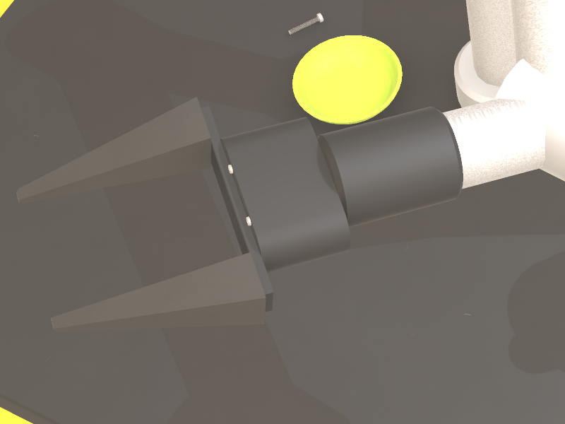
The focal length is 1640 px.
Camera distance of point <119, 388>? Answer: 121 centimetres.
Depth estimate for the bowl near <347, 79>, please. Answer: 133 centimetres.
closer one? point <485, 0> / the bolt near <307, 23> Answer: Point <485, 0>.
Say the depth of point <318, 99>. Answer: 133 centimetres.
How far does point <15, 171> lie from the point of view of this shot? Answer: 134 centimetres.
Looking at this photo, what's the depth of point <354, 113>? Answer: 131 centimetres.
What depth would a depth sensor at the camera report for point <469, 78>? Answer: 127 centimetres.
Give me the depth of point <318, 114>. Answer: 130 centimetres.
